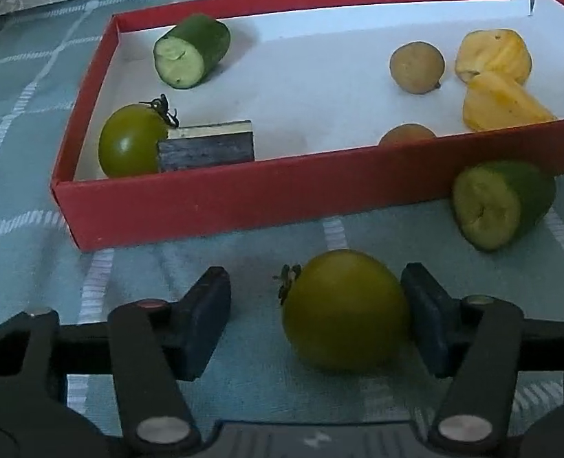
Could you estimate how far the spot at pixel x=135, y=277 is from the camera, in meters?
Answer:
0.185 m
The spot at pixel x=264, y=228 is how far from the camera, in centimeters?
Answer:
19.9 cm
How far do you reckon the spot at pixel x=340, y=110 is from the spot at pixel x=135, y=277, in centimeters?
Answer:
13.5 cm
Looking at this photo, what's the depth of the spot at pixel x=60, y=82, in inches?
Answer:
12.2 in
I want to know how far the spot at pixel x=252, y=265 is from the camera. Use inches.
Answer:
7.3 in
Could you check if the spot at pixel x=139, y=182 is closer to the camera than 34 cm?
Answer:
Yes
